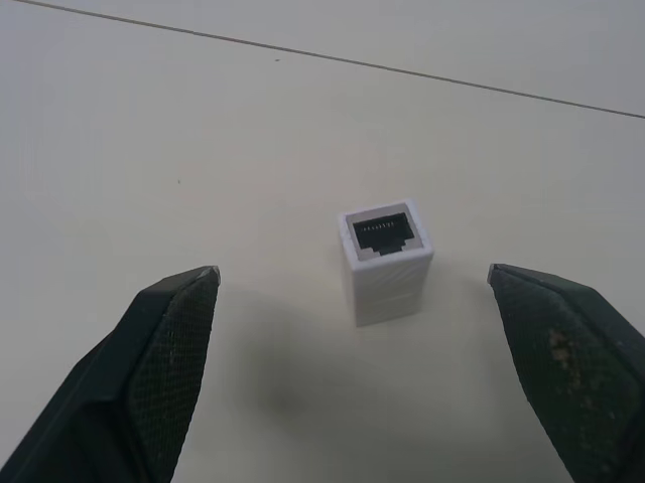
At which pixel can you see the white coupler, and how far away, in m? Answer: 385,258, 0.098 m
